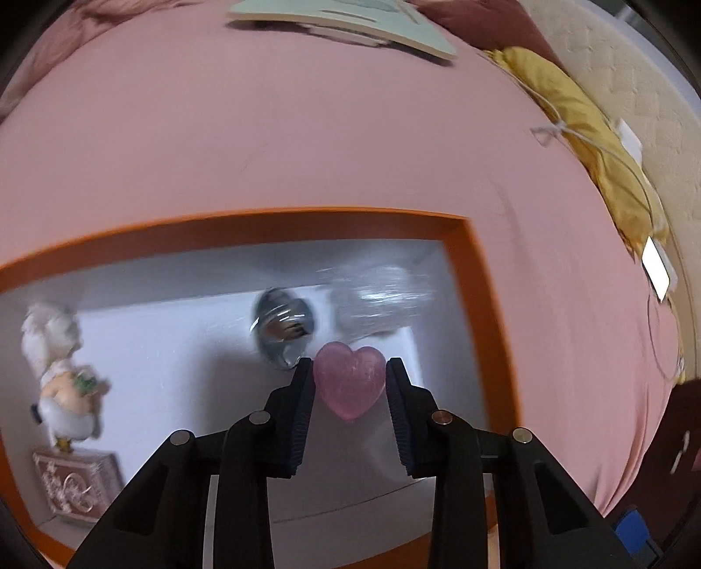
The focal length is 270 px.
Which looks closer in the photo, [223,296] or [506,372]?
[506,372]

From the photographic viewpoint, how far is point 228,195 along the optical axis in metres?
0.145

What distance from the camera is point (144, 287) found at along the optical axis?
0.106 metres

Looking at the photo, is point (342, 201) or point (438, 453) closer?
point (438, 453)

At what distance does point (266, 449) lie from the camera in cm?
6.6

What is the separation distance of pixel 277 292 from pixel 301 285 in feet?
0.043

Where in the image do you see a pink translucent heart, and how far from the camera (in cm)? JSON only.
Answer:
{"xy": [350, 381], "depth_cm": 11.9}

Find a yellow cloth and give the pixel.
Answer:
(591, 145)

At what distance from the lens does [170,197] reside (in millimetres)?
134

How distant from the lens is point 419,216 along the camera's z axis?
0.316 feet

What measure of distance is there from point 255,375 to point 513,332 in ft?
0.564

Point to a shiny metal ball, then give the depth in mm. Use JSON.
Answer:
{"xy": [282, 324], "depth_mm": 126}

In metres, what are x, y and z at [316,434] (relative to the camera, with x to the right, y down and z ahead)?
(-0.017, 0.067, 0.121)

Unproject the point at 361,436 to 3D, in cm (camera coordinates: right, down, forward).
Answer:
(0.6, 7.1, 12.6)

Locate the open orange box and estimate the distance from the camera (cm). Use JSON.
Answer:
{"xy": [475, 280], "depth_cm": 10.0}

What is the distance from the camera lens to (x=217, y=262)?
0.103 metres

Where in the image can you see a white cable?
(560, 127)

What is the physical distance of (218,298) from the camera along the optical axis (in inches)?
4.99

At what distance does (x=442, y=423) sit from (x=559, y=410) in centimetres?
18.5

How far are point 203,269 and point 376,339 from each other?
0.093 meters

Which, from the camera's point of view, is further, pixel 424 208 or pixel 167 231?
pixel 424 208

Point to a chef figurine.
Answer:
(61, 376)

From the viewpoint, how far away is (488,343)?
9.5 cm
